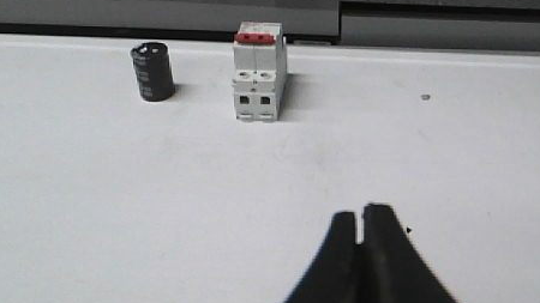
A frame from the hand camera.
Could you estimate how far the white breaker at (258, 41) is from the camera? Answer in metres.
Relative to the camera, the white breaker at (258, 41) sits at a depth of 0.477 metres.

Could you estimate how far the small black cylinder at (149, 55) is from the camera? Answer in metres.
Relative to the camera, the small black cylinder at (149, 55) sits at a depth of 0.500 metres.

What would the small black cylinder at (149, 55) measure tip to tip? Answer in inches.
The true length of the small black cylinder at (149, 55), not its pixel size, is 2.0 inches.

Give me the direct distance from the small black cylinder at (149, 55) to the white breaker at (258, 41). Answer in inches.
The white breaker at (258, 41) lies at a distance from the small black cylinder at (149, 55) of about 3.9 inches.

